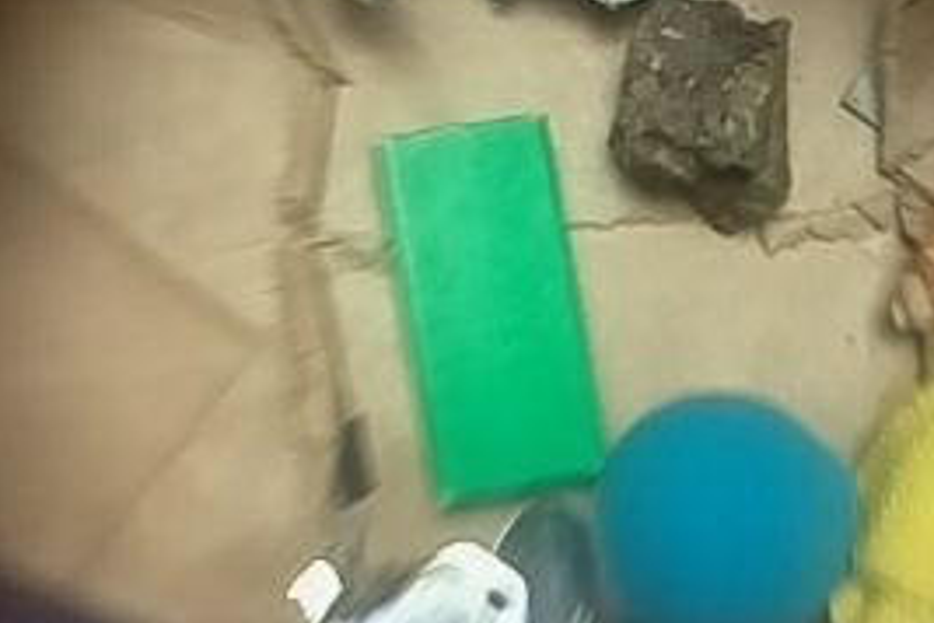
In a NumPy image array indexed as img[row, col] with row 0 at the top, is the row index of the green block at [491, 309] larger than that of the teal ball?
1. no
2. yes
1.
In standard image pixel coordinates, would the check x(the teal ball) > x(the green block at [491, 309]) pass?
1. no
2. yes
2.
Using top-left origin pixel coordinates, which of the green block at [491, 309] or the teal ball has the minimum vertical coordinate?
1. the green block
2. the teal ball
1.
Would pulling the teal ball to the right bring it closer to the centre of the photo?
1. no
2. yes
1.
